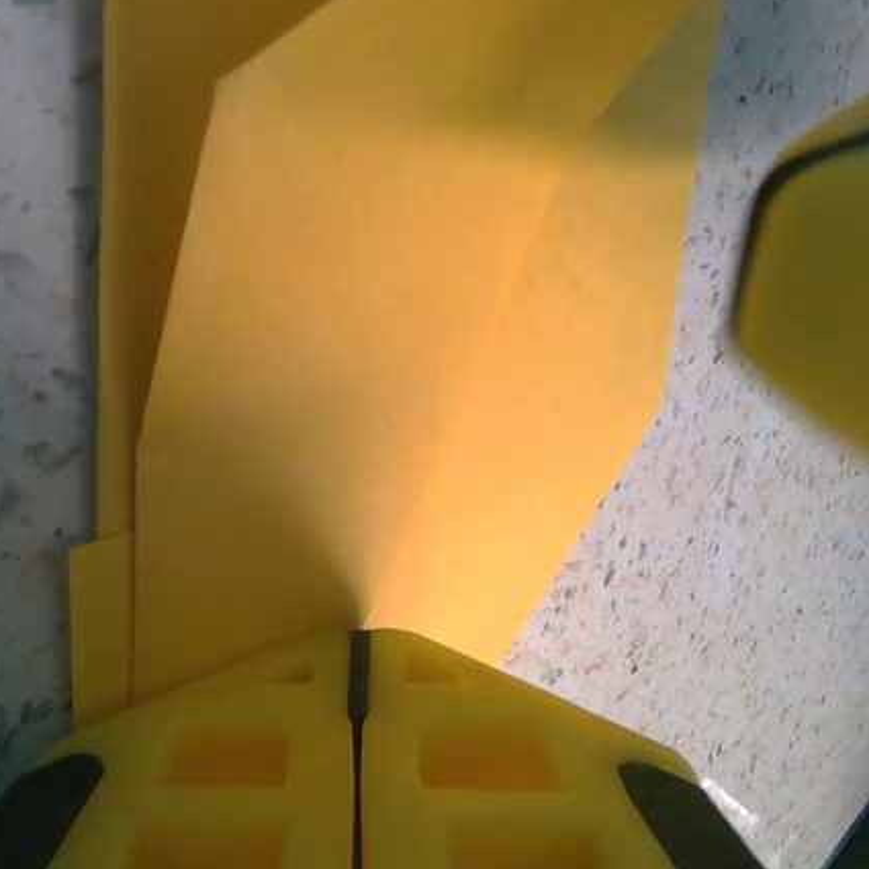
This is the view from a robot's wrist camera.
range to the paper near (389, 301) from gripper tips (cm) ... 4
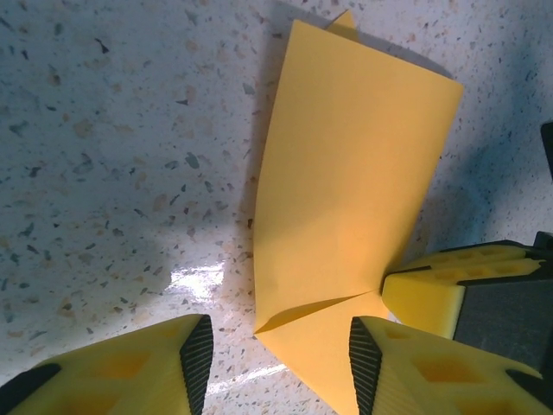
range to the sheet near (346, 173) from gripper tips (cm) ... 6
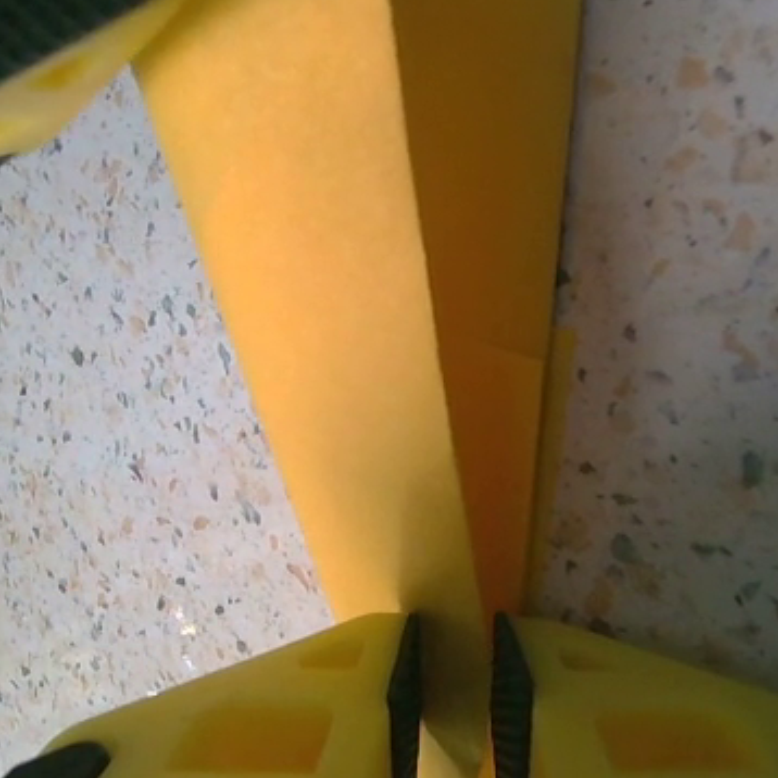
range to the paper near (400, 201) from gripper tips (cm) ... 5
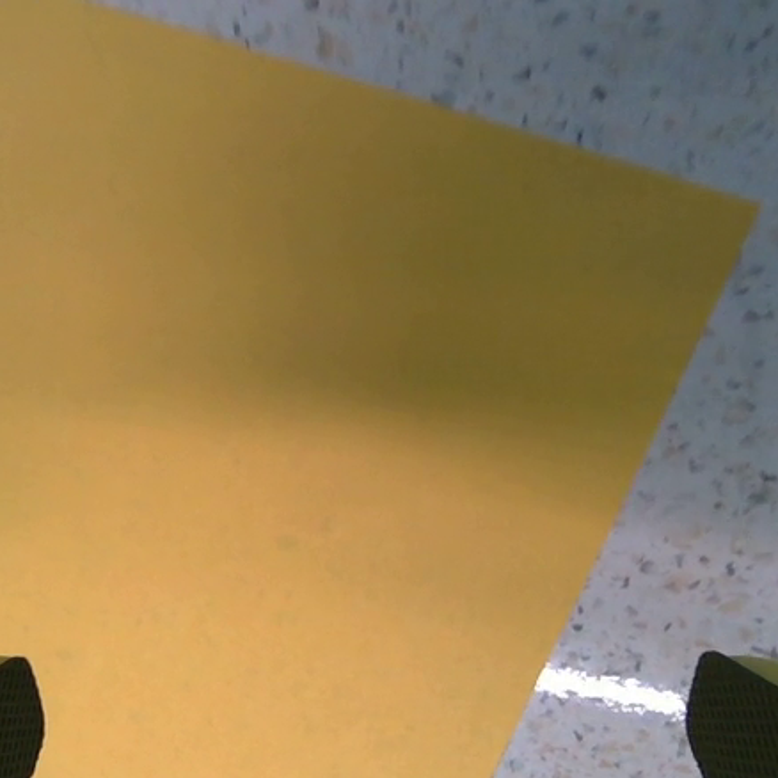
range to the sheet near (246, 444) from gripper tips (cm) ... 7
